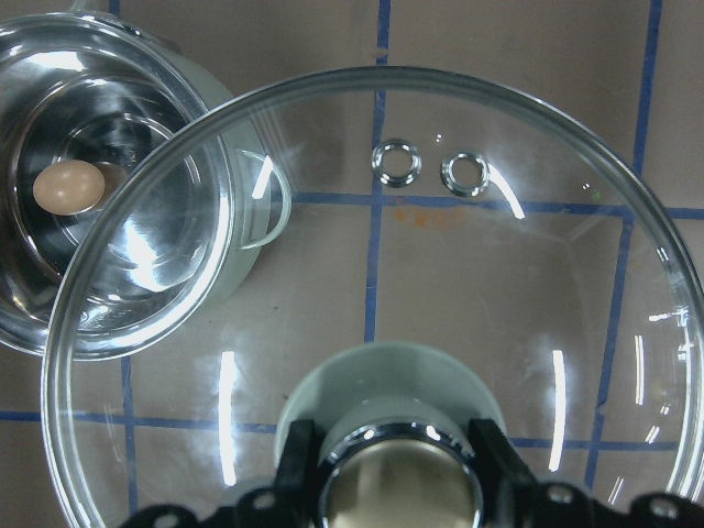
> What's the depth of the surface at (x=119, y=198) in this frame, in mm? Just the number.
180
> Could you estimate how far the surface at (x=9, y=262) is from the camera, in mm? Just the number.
406
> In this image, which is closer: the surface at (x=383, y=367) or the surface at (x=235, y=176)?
surface at (x=383, y=367)
